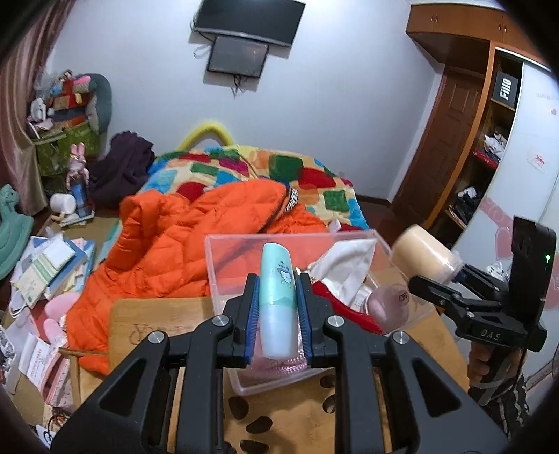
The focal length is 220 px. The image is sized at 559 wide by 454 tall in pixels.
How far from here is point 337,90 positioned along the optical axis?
5.053ft

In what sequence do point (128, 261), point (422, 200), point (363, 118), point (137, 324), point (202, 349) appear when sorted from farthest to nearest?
point (422, 200) > point (363, 118) > point (128, 261) > point (137, 324) > point (202, 349)

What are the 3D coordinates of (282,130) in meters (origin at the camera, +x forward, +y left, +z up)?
(1.688, -0.024, 0.803)

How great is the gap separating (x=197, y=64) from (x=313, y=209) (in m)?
1.374

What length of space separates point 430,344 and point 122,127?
203.3 cm

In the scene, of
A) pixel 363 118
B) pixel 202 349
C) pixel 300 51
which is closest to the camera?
pixel 202 349

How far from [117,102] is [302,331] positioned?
6.175 feet

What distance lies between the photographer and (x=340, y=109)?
1.668 m

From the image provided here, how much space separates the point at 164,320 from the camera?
200 millimetres

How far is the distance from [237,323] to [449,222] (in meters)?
1.932

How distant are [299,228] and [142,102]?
161.6 cm

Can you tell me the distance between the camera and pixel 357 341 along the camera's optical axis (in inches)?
2.59

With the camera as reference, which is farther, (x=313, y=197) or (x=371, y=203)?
(x=371, y=203)

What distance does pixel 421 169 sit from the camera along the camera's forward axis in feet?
6.491

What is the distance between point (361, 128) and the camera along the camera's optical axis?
6.035ft

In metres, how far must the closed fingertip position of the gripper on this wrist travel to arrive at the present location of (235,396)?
0.144

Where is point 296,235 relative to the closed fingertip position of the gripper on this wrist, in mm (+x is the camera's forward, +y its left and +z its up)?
(133, -20, 23)

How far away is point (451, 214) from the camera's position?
4.008 feet

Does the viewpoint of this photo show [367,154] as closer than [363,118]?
No

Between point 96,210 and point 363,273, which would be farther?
point 96,210

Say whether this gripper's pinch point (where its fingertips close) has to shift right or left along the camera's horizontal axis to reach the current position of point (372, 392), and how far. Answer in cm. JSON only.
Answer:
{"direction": "right", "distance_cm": 2.6}

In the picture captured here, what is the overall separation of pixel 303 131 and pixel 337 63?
2.333ft

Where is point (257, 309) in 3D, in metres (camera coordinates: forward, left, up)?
(0.098, 0.011, -0.041)

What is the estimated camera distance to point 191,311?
0.221 meters

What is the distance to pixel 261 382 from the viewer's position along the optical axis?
123mm

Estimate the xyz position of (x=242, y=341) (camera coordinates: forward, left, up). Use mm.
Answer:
(72, 14, -44)

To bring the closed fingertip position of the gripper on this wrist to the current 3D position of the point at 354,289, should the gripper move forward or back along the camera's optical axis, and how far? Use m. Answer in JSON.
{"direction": "forward", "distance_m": 0.099}
